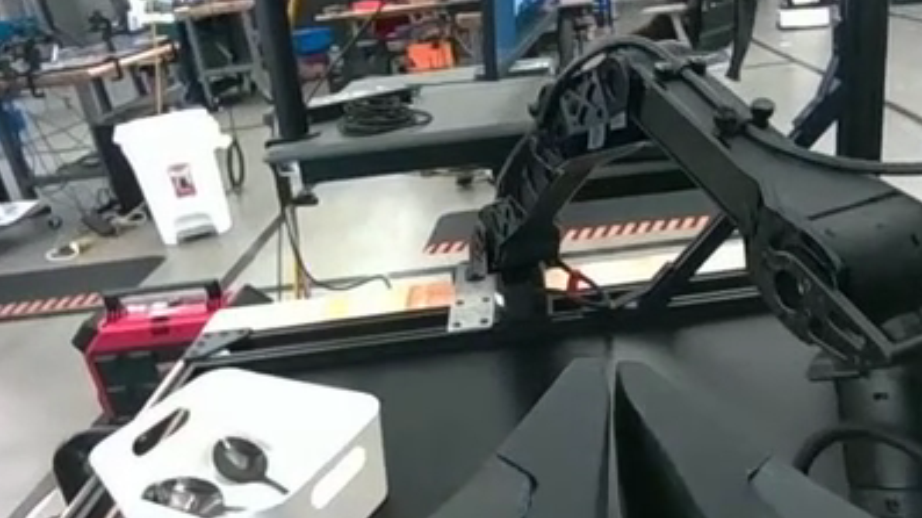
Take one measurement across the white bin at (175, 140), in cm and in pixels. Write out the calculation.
Physical size ≈ 57.9 cm
Edge pixels: (166, 115), (192, 236)
Apparent size = √((192 - 166)² + (236 - 115)²) = 124 px
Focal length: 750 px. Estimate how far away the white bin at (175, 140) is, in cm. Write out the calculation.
Distance = focal length × physical size / apparent size = 750 × 57.9 / 124 = 350.2 cm
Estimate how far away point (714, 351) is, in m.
0.746
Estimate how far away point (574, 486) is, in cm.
6.7
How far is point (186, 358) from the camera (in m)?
0.839
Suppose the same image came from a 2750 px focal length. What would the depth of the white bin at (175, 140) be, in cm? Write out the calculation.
Distance = focal length × physical size / apparent size = 2750 × 57.9 / 124 = 1284.1 cm
